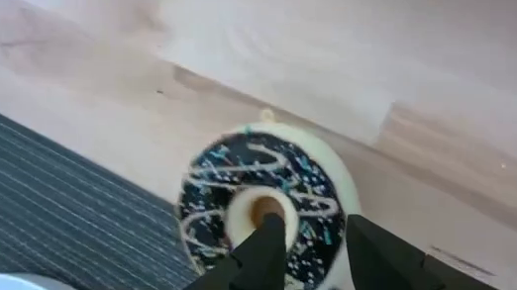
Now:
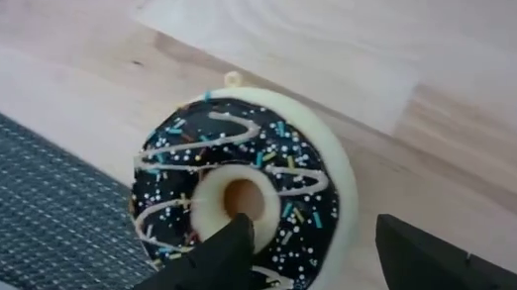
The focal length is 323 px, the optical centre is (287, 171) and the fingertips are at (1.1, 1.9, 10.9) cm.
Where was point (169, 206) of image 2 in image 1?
[209, 214]
